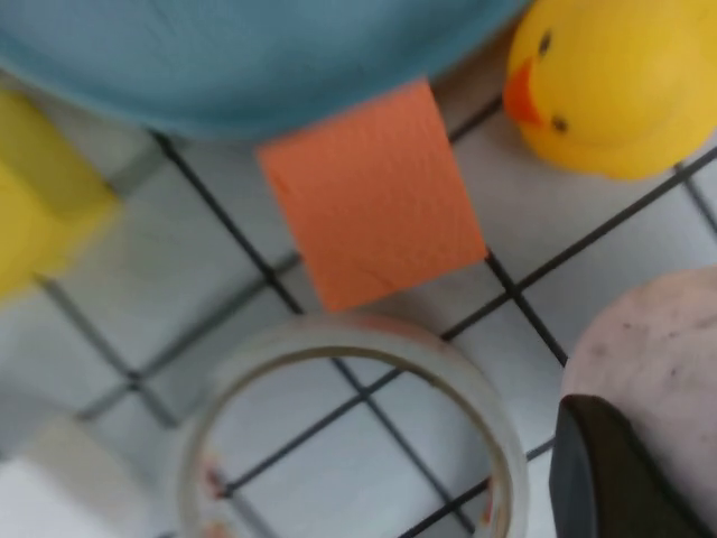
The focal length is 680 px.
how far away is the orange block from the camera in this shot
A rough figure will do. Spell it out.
one hundred forty-three millimetres

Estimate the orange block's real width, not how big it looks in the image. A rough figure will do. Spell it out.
thirty-seven millimetres

